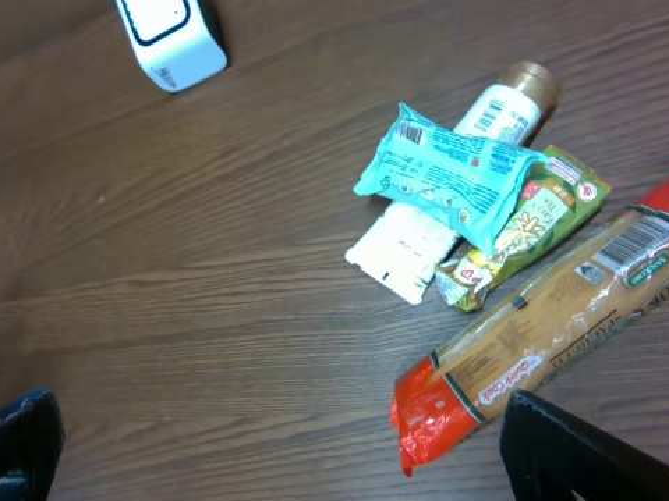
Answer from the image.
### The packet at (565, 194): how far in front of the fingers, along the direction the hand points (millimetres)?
Around 239 mm to go.

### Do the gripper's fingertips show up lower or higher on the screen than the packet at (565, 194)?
The gripper's fingertips are lower in the image.

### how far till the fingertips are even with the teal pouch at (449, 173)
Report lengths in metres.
The teal pouch at (449, 173): 0.269 m.

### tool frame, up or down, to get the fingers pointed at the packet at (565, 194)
Go down.

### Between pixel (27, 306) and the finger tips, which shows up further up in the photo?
Pixel (27, 306) is further up in the photo.

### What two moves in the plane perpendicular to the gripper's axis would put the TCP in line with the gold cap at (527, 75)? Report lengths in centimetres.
Move 19.0 cm right and 4.9 cm up.

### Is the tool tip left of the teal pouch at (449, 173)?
Yep

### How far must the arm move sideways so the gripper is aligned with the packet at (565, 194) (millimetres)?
203 mm right or so.

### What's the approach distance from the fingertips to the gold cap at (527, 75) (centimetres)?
The gold cap at (527, 75) is 30.3 cm ahead.

